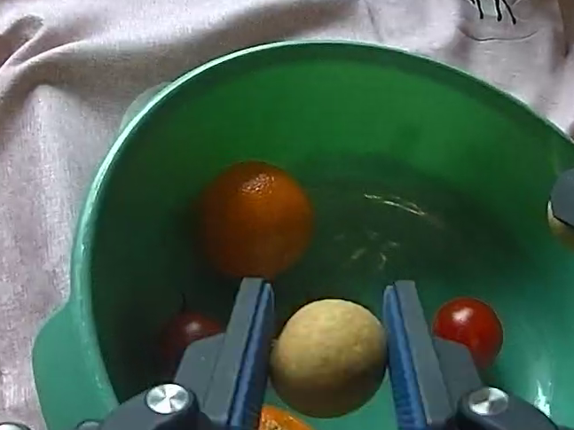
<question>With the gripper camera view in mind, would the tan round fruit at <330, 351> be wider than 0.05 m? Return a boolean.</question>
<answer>false</answer>
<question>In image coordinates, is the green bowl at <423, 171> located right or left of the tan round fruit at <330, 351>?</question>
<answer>right</answer>
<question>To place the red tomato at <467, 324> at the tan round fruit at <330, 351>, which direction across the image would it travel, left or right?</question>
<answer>left</answer>
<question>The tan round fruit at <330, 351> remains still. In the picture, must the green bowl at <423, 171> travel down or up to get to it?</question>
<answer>down</answer>
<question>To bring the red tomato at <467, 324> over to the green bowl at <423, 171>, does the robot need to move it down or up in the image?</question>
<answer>up</answer>
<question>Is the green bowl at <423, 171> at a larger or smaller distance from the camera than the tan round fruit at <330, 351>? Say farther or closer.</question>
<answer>farther</answer>
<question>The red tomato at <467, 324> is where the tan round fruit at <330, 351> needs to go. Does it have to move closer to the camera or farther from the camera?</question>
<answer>farther</answer>
